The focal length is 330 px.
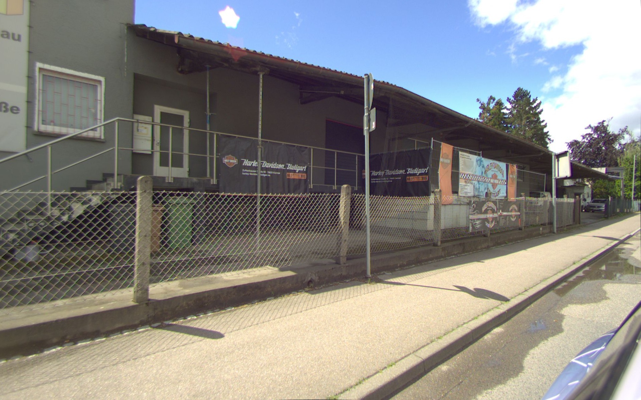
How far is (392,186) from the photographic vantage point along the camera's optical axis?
33.8 ft

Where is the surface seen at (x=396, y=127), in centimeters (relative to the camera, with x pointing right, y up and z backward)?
(369, 305, -1529)

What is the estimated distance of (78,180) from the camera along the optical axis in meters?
7.33

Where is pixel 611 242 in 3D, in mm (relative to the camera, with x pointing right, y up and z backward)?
(9887, -1481, -11098)

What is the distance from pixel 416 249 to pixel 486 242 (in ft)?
11.5

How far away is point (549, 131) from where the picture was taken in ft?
203

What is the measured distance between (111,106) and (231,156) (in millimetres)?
2989

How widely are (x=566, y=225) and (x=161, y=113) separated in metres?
17.7

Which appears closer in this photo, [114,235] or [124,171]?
[114,235]

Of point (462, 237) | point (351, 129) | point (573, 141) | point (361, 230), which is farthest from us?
point (573, 141)

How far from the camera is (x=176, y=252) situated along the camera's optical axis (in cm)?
653

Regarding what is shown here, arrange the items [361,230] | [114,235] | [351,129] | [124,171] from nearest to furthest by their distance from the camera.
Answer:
[114,235]
[124,171]
[361,230]
[351,129]

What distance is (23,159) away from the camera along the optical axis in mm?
6750

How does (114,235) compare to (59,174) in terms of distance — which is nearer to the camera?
(114,235)

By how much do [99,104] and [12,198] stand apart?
257cm

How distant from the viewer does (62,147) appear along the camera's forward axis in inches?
281

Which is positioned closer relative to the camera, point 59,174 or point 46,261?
point 46,261

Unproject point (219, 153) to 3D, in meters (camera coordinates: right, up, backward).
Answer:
(-2.25, 0.95, -7.73)

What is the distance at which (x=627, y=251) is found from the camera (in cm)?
978

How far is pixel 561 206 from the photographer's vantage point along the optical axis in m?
14.7

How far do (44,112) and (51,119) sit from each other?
16 cm

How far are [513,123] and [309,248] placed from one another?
82899 millimetres

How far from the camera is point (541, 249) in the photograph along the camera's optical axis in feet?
29.3
